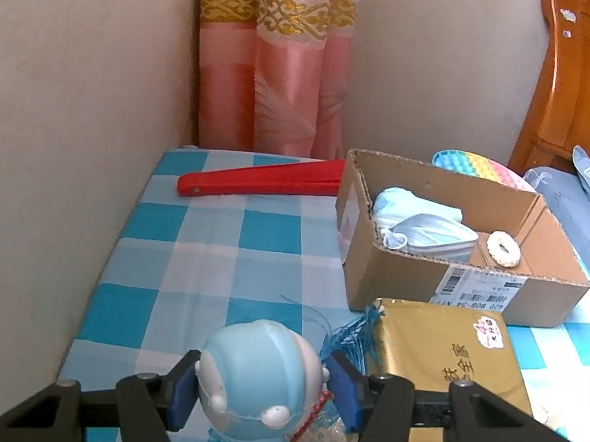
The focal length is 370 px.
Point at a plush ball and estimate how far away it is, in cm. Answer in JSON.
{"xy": [260, 375], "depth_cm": 11.2}
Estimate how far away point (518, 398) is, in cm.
16.2
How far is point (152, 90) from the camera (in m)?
0.349
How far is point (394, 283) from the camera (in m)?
0.247
